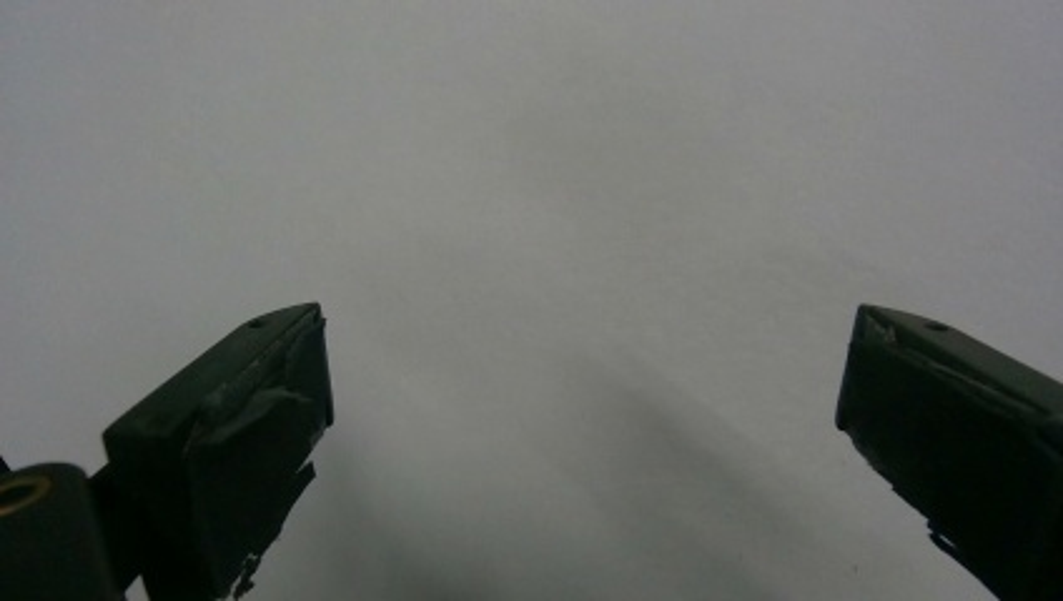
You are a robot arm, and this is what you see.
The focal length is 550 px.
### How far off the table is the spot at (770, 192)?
About 0.0 inches

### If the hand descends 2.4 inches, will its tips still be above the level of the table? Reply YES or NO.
NO

